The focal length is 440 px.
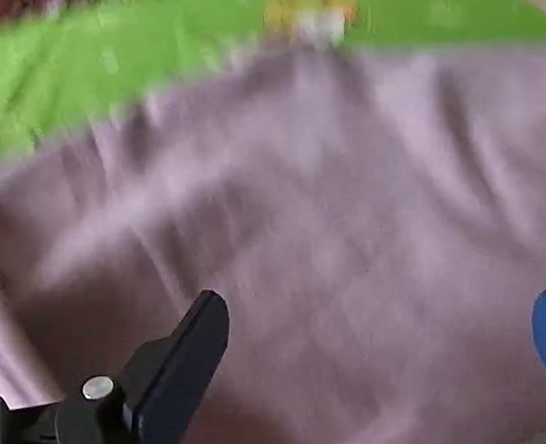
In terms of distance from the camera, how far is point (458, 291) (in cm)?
18.5

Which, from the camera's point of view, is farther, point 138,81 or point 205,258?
point 138,81

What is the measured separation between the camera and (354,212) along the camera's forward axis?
22.1 cm

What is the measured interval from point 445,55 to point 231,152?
180 mm

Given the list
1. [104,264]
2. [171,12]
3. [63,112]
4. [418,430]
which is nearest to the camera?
[418,430]

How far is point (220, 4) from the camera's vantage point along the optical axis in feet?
1.43

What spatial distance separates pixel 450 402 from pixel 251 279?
3.94 inches

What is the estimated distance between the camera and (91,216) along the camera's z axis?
0.753 ft

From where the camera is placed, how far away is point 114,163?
25.3 centimetres

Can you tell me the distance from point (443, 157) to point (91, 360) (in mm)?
212

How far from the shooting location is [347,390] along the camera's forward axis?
164mm

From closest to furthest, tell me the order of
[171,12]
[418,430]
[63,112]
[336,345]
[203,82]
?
[418,430], [336,345], [203,82], [63,112], [171,12]

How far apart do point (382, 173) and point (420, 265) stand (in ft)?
0.20

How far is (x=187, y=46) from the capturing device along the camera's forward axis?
0.37 m

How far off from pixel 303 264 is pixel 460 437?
0.10 metres

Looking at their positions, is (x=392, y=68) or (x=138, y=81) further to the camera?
(x=138, y=81)

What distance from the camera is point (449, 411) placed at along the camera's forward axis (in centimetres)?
15.1

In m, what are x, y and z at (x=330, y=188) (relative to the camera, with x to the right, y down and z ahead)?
(0.030, -0.018, 0.232)

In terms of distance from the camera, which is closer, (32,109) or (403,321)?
(403,321)

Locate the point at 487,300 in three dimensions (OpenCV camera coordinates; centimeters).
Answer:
(9.3, 3.7, 17.9)

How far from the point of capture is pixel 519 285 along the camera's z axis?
0.596 ft

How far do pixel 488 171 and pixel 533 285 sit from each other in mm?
78

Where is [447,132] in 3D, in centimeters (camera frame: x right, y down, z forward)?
(10.6, -5.5, 25.3)
